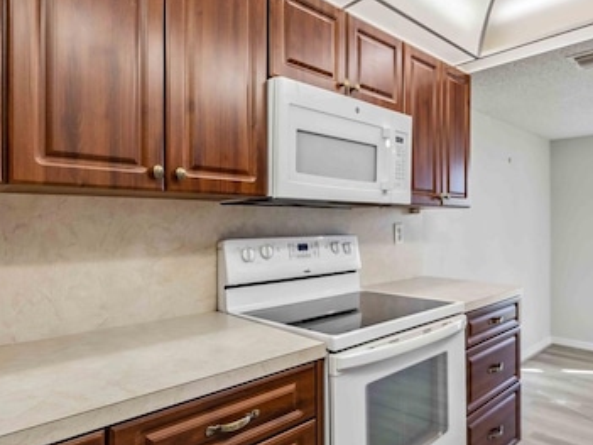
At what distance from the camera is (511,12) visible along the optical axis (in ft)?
7.17

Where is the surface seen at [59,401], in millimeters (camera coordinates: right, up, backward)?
(-477, -364, -932)

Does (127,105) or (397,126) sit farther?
(397,126)

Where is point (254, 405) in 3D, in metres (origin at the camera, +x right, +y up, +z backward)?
(-0.10, -0.48, -1.17)

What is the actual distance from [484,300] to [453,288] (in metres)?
0.28

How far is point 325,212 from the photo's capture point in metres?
2.20

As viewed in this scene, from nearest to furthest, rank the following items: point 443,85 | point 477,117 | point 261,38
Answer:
point 261,38, point 443,85, point 477,117

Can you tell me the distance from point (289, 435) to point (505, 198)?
10.7 ft

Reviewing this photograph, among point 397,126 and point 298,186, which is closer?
point 298,186

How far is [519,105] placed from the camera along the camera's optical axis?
321 cm

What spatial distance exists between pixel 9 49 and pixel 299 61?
0.91 m

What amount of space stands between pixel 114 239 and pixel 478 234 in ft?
9.15

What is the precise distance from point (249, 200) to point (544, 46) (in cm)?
176

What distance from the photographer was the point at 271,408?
121cm

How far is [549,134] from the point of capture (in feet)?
13.7

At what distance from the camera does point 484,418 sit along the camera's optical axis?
2.07 metres

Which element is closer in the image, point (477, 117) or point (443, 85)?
point (443, 85)

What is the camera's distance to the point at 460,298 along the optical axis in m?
2.01

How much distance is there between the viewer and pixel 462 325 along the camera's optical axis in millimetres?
1803

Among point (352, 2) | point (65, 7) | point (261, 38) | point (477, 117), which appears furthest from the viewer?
point (477, 117)

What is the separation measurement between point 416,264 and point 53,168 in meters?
2.18

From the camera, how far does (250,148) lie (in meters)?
1.50

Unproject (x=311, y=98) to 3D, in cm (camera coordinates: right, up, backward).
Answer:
(6, 45, -159)
